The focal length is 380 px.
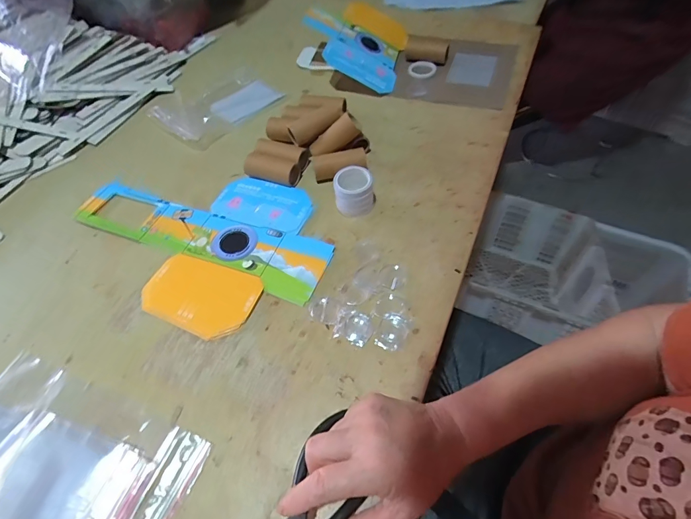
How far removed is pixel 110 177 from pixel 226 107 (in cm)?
21.4

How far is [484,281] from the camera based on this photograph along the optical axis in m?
0.96

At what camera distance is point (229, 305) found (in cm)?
41.6

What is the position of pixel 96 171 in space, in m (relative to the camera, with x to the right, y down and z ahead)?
(-0.376, -0.133, 0.566)

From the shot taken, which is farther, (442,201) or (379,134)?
(379,134)

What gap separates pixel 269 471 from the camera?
1.070ft

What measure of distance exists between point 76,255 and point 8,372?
0.15 m

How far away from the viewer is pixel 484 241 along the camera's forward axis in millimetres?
1108

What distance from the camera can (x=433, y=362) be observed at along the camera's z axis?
367mm

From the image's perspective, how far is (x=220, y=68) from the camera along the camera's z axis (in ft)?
2.36

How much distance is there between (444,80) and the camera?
65.6 cm

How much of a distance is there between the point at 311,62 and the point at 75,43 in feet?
1.47

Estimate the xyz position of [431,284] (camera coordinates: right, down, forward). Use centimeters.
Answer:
(9.5, 2.8, 41.5)

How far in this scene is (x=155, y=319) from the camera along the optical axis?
16.18 inches

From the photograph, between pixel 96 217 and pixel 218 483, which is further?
pixel 96 217

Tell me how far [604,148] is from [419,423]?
2.02m

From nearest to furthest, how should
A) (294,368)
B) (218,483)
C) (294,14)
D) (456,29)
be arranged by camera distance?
1. (218,483)
2. (294,368)
3. (456,29)
4. (294,14)

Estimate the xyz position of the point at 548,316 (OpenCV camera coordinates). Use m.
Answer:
(0.355, 0.099, 0.658)

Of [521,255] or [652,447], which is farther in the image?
[521,255]

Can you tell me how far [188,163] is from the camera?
58.0 centimetres

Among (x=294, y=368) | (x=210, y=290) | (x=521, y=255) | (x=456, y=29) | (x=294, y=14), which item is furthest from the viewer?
(x=521, y=255)

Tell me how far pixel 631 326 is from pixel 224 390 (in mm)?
384

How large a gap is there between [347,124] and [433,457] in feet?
1.32
